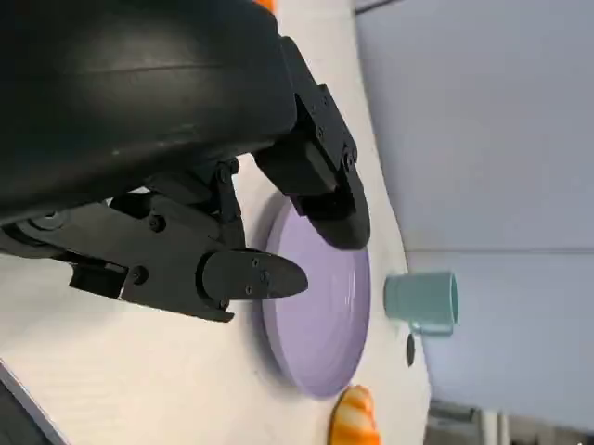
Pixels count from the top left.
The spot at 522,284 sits 0.58 m from the camera.
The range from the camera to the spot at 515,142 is 0.50 m.
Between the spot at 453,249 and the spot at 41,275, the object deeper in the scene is the spot at 453,249.
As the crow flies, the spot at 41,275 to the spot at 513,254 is 0.61 m.
